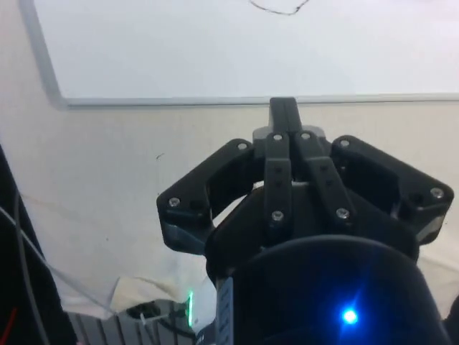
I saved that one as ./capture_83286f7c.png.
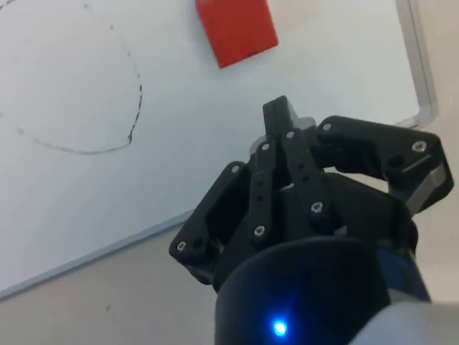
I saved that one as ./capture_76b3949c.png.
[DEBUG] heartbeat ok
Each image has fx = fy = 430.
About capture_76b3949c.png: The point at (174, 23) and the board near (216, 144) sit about 10.9 centimetres from each other.
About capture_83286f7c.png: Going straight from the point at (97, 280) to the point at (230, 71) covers 49.7 centimetres.
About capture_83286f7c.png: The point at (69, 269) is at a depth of 80.1 centimetres.
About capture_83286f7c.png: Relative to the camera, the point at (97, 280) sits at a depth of 82.4 centimetres.
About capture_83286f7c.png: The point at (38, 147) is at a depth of 61.5 centimetres.
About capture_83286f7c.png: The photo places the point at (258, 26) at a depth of 50.3 centimetres.
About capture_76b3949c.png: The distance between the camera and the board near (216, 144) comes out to 39.2 centimetres.
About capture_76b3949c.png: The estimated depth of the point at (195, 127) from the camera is 38.2 centimetres.
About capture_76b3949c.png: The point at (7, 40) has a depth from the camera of 33.4 centimetres.
